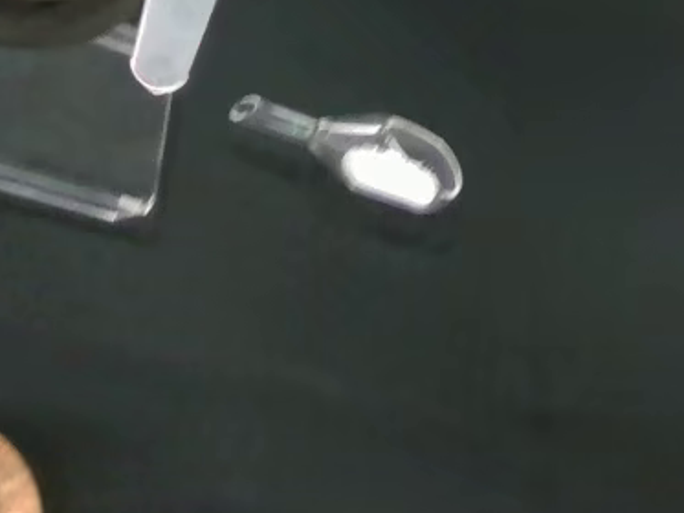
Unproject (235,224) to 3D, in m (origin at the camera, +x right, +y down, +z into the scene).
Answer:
(-0.043, -0.013, 0.461)

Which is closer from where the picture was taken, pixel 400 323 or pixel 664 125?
pixel 400 323

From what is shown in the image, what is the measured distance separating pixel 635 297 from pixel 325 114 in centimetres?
17.3

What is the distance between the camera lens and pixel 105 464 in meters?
0.38

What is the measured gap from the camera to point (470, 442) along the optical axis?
1.464 feet

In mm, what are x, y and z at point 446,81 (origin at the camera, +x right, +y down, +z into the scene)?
(53, -89, 569)

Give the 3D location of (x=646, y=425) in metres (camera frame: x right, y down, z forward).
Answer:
(0.136, 0.076, 0.492)

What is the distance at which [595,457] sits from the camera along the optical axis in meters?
0.47

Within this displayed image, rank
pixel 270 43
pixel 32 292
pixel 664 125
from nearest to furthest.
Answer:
pixel 32 292 → pixel 270 43 → pixel 664 125

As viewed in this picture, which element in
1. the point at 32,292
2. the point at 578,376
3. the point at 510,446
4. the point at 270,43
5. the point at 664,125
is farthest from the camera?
the point at 664,125

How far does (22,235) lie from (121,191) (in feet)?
0.15

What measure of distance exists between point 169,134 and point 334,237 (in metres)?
0.08

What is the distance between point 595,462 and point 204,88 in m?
0.23

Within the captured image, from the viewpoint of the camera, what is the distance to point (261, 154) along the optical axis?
48.8 cm

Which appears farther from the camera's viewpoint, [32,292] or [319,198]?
[319,198]

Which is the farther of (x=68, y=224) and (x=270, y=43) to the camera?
(x=270, y=43)

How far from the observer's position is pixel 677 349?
1.735ft

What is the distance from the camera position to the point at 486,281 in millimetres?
501

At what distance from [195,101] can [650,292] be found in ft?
0.78

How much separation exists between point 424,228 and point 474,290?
0.120 ft

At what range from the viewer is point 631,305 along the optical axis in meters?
0.53

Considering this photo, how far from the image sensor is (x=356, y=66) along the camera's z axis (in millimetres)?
547

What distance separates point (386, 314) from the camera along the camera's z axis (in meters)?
0.47
